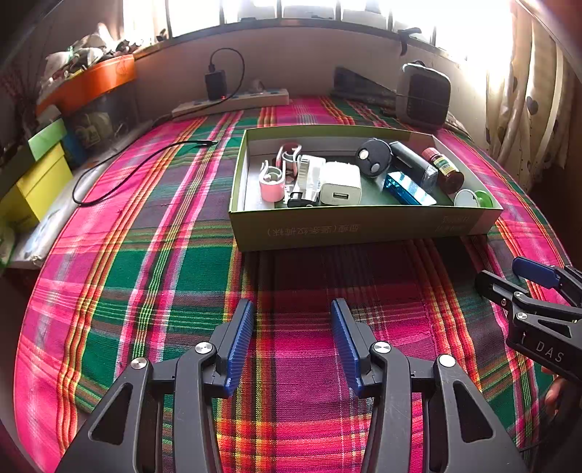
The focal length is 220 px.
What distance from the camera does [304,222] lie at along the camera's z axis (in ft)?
0.438

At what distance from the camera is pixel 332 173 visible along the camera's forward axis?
177 mm

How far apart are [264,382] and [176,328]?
0.205 ft

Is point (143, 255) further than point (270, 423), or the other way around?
point (143, 255)

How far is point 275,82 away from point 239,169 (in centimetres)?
43.2

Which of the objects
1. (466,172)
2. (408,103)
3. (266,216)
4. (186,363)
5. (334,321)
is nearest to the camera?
(186,363)

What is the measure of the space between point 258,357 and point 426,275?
4.90 inches

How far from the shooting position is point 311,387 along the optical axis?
0.322 ft

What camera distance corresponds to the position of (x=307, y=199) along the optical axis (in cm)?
16.8

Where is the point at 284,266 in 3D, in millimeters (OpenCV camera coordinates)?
(-4, 12, 146)

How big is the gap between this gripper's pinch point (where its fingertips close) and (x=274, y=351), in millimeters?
30

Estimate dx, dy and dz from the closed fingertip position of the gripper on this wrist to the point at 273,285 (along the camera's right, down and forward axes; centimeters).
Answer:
(-1.0, -1.1, 0.7)

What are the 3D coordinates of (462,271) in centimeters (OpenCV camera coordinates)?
(13.6, 1.9, 13.9)

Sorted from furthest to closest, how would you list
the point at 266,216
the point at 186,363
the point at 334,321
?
the point at 266,216
the point at 334,321
the point at 186,363

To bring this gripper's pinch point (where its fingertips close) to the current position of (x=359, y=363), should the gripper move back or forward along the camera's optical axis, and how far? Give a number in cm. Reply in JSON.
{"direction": "back", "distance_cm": 6.2}

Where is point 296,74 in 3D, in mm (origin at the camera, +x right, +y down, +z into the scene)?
(15, -419, 423)

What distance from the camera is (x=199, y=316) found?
124mm

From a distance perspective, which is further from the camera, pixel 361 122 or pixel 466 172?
pixel 361 122

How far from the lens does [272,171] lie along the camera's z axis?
0.623 ft

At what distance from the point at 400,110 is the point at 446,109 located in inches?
4.18

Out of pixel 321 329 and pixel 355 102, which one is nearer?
pixel 321 329

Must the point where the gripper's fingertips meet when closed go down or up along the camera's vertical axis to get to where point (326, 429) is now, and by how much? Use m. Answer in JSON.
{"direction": "down", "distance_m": 0.055}

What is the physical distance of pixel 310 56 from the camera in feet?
1.271

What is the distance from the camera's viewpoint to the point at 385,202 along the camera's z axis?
18.6 cm

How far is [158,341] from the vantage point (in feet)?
0.366

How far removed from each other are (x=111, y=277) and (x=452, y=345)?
0.254 metres

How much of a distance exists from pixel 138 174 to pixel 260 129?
175 millimetres
